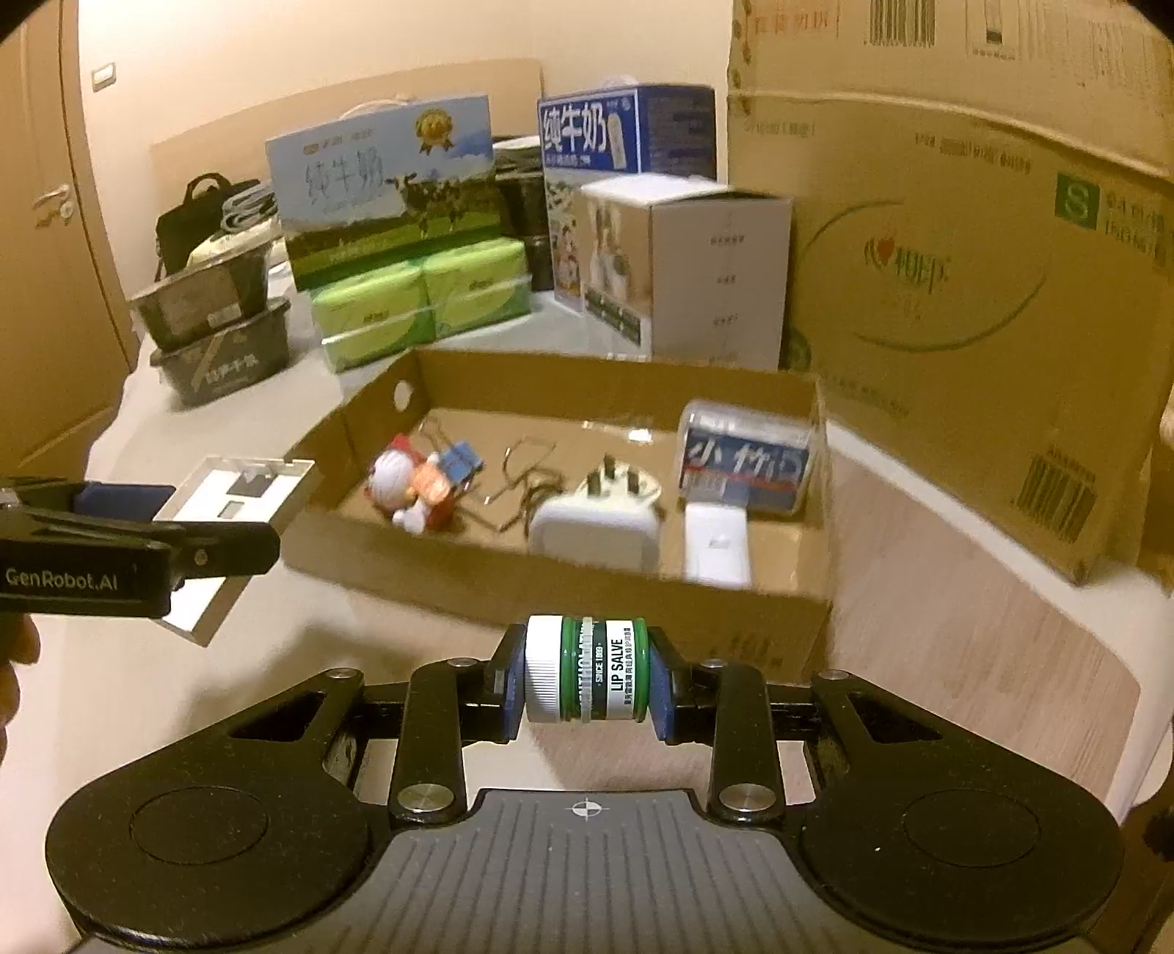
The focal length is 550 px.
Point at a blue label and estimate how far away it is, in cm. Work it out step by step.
Position in the image: (760, 475)
Edge pixels: (683, 459), (801, 482)
Size in the image = √((801 - 683)² + (482 - 459)²) = 120 px
True size ≈ 7.3 cm
Distance from the camera = focal length × true size / size in the image = 550 × 7.3 / 120 = 33.5 cm
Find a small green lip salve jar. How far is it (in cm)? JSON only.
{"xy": [585, 667], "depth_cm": 11.4}
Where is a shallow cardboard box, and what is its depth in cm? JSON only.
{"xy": [588, 405], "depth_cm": 42.6}
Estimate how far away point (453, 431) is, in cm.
44.4
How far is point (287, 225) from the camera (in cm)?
49.5
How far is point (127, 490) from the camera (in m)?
0.19
